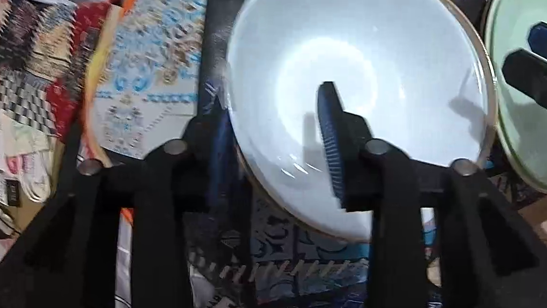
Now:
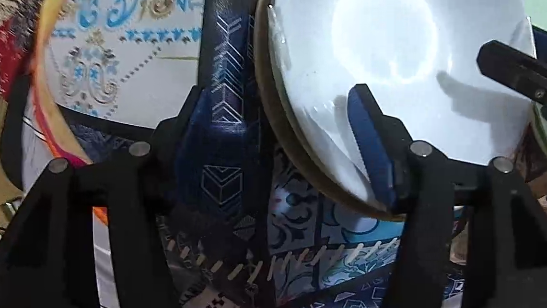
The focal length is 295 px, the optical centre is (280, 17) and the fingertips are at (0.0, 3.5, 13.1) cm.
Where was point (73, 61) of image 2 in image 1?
[111, 116]
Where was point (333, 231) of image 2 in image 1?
[309, 249]
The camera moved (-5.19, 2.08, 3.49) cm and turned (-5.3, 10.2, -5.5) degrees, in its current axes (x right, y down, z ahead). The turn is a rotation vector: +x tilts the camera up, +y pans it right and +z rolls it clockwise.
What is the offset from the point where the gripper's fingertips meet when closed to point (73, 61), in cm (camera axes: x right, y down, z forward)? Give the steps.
Match in image 1: (111, 116)
Lens distortion: significant, but it mostly cancels in the depth
Without the rotation = (111, 116) rotated by (5.3, -10.2, 5.5) degrees = (29, 77)
Shift in x = 29 − 73 = -44 px
Pixels from centre = 29 − 280 = -251 px
Depth = (focal length × move right − pixels from centre × move ahead) ÷ shift = (295 × (-5.19) − (-251) × 3.49) ÷ (-44) = (-1531.05 − (-875.99)) ÷ (-44) = -655.06 ÷ (-44) = 14.9 cm
Right of the camera ≈ -12.9 cm
Down from the camera ≈ 2.7 cm
Offset = (right, down, depth) − fingertips = (-12.9, 2.7, 14.9) − (0.0, 3.5, 13.1) = (-12.9, -0.8, 1.8) cm
Would closing now pinch that exact spot? no
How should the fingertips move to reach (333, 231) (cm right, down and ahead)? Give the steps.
Match in image 1: (309, 249)
Lens distortion: too large to triangulate
Depth by eye ≈ 12.4 cm
Right of the camera ≈ 2.8 cm
Down from the camera ≈ 11.4 cm
Offset = (right, down, depth) − fingertips = (2.8, 11.4, 12.4) − (0.0, 3.5, 13.1) = (2.8, 7.9, -0.7) cm
Would closing now pinch that exact spot? no
